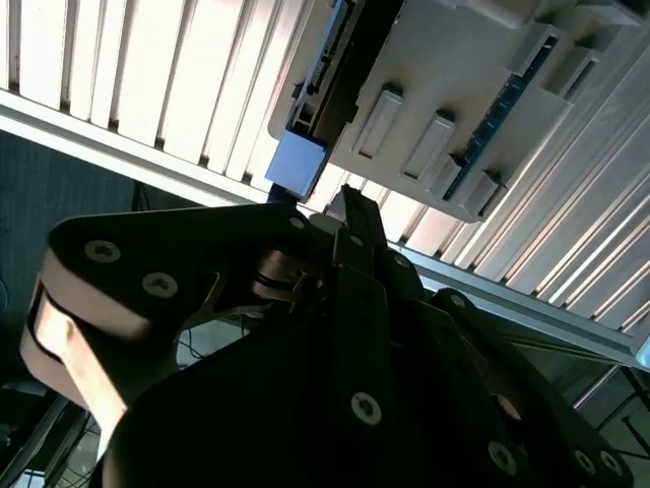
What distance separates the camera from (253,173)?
35.8cm

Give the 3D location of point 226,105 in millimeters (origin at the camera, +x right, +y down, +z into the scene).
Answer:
(-78, -110, 324)

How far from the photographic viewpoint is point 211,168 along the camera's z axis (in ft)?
1.159

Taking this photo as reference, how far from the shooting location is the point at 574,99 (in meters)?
0.288

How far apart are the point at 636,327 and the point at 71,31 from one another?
60.6 centimetres

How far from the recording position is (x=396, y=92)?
11.98 inches

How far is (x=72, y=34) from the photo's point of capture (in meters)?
0.299

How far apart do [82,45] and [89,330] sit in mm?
317

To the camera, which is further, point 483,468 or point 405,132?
point 405,132

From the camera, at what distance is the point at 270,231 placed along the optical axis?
0.105 metres

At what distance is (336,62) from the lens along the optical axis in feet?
0.541

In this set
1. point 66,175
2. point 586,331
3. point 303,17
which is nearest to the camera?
point 303,17

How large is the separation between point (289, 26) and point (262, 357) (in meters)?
0.284

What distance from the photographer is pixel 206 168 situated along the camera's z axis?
0.354 metres

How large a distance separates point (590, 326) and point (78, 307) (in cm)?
50.4

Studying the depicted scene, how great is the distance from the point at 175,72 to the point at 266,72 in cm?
7.2

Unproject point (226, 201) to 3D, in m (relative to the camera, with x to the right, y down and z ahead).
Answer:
(-0.089, -0.037, 0.368)

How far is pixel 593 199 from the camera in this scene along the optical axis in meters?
0.360

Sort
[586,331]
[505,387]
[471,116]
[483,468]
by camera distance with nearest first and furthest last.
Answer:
1. [483,468]
2. [505,387]
3. [471,116]
4. [586,331]

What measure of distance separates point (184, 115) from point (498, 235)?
302 mm

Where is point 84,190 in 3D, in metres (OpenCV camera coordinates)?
(-0.748, -0.160, 1.247)

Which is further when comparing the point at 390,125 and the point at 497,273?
the point at 497,273

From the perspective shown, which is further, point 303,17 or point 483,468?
point 303,17
